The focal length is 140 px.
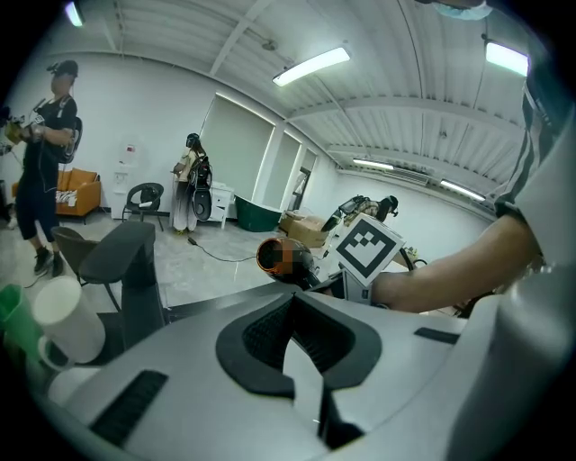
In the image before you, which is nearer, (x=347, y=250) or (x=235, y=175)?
(x=347, y=250)

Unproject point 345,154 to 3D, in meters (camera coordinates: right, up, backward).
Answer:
(1.780, 2.386, -3.874)

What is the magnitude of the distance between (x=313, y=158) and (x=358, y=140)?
1559 millimetres

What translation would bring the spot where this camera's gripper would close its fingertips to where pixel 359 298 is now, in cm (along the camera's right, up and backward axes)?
(7.3, -2.8, -2.7)

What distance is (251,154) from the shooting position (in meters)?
2.803

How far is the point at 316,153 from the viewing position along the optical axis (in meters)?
3.940

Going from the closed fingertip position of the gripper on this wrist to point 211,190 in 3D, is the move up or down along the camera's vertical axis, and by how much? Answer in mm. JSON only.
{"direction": "up", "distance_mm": 688}

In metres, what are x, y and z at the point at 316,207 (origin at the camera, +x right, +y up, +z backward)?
(0.975, 0.771, -4.876)

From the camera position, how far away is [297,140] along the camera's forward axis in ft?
10.975

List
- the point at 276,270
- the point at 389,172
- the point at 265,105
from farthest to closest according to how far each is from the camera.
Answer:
the point at 389,172
the point at 265,105
the point at 276,270

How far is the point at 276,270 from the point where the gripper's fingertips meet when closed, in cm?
9.5

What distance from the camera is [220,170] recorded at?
2.499 meters

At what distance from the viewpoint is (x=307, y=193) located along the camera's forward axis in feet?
14.407

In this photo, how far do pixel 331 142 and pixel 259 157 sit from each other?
7.238ft

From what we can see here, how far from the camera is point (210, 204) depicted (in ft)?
5.901

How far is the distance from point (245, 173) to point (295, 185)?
1.732 metres

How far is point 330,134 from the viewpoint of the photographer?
10.149ft

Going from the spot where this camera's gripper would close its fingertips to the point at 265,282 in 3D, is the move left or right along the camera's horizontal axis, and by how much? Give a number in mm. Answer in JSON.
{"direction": "left", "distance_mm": 286}

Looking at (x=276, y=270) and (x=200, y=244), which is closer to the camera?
(x=276, y=270)

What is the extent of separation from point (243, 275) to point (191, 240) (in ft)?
3.103

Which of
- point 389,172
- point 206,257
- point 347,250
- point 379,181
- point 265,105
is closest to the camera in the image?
point 347,250

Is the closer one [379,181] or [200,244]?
[200,244]

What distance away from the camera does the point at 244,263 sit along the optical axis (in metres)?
1.661

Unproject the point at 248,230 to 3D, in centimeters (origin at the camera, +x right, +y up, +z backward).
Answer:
(-85.5, -3.1, -277.5)

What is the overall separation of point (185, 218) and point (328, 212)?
15.534 ft

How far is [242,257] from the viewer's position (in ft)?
5.862

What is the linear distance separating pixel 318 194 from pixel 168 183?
167.78 inches
